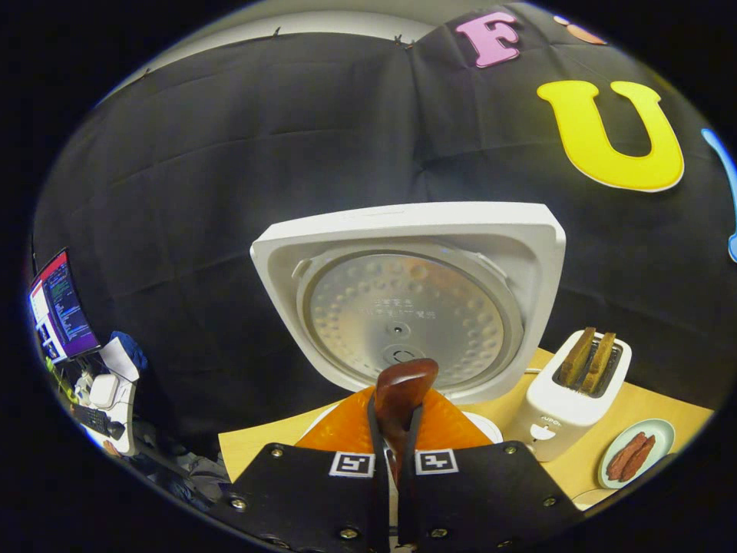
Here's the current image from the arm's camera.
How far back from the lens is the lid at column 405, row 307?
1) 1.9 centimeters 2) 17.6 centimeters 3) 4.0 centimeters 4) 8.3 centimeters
2
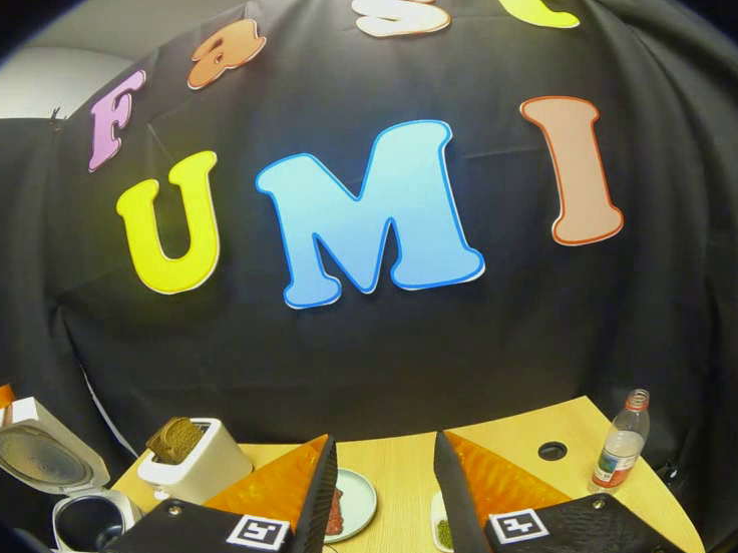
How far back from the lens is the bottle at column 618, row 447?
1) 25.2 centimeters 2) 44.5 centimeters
1
